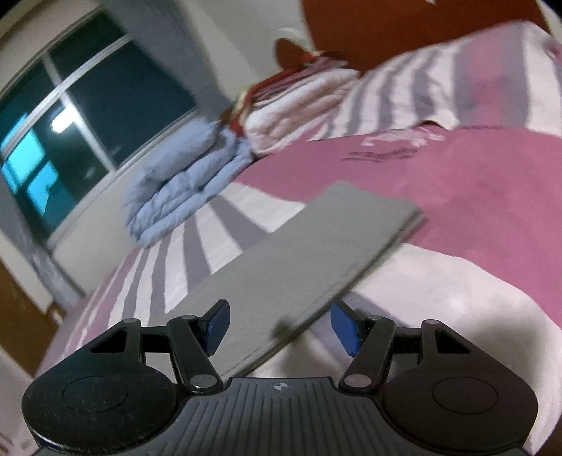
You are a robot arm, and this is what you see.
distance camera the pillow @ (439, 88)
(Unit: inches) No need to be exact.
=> Maybe 13 in.
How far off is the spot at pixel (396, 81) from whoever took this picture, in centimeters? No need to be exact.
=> That's 43 cm.
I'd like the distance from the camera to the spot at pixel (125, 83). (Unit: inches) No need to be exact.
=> I'd estimate 54 in.
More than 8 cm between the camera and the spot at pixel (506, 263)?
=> Yes.
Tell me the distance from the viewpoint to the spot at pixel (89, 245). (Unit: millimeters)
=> Roughly 1474 mm from the viewpoint.
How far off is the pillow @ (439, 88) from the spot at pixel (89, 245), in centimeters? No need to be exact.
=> Approximately 199 cm.
